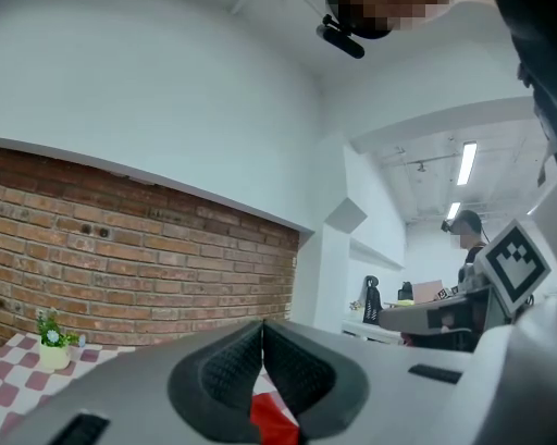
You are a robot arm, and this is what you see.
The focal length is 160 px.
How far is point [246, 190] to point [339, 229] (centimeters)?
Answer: 78 cm
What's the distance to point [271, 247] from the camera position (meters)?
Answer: 0.98 m
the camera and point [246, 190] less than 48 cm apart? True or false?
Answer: false
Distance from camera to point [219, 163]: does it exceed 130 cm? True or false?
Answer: false
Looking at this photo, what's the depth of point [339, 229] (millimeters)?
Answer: 1194 mm
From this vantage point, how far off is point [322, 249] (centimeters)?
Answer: 101 cm
